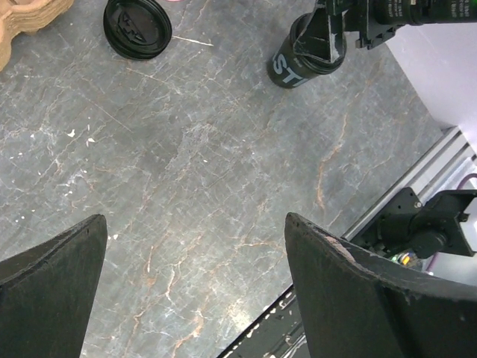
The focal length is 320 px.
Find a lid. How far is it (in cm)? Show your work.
Pixel: (136, 25)
Endpoints: (104, 29), (171, 29)
Apparent size = 171 - 104 = 67 px
Physical size: about 9.3 cm
Depth = focal length * physical size / apparent size = 320 * 9.3 / 67 = 44.4 cm
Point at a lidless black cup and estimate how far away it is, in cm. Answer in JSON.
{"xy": [292, 67], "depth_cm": 46.3}
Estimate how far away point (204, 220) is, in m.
0.453
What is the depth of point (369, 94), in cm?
59.6
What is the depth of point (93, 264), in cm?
13.0
